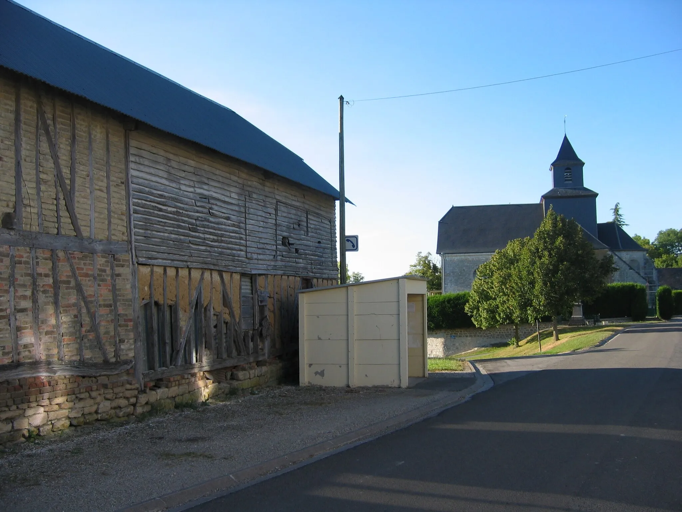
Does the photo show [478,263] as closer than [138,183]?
No

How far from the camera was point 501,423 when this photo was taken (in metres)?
8.95

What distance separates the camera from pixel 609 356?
20312 mm

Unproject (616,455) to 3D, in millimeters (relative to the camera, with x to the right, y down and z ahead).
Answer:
(3165, 2296, 6832)

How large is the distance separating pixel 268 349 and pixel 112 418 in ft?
17.2

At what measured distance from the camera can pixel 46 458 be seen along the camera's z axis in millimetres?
7191

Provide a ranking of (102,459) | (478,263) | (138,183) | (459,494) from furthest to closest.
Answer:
1. (478,263)
2. (138,183)
3. (102,459)
4. (459,494)

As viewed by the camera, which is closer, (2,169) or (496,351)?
(2,169)

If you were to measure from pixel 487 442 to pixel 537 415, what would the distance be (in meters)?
2.30

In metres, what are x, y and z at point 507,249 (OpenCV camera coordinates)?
(10.24, -0.40, 36.50)

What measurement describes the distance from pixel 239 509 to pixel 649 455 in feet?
15.4

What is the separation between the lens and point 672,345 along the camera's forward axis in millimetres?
23406

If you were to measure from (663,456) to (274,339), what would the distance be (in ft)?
31.4

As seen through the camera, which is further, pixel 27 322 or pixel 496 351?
pixel 496 351

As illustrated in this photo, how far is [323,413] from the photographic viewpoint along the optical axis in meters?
10.0

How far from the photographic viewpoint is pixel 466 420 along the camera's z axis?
30.6ft

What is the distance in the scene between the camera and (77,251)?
9.13m

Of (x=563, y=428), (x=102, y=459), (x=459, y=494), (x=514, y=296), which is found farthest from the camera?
(x=514, y=296)

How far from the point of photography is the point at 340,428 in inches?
341

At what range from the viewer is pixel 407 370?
13180 mm

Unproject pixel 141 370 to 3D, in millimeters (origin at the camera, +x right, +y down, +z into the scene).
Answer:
(-3415, 1960, 10180)

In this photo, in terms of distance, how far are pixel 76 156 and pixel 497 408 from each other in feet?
26.7

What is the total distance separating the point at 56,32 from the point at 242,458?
29.8 ft
